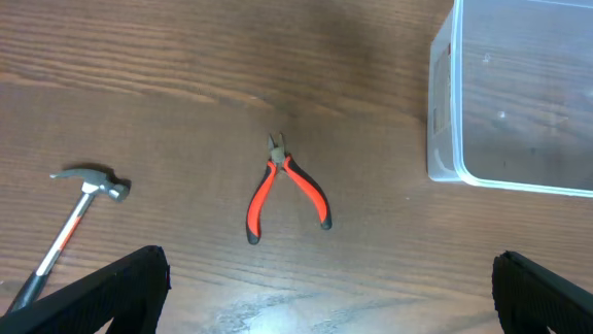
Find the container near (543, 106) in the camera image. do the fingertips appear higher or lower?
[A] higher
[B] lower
[B] lower
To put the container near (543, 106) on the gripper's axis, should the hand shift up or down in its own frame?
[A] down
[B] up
[A] down
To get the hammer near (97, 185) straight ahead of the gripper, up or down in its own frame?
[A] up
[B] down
[B] down
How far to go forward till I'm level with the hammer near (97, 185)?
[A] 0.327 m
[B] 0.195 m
[B] 0.195 m
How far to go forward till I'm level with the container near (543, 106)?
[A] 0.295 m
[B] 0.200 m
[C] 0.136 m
[A] 0.295 m
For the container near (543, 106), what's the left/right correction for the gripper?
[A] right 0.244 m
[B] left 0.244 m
[A] right 0.244 m
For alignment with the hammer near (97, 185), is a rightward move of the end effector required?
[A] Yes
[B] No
[B] No
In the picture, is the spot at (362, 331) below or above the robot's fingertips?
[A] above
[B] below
[B] below
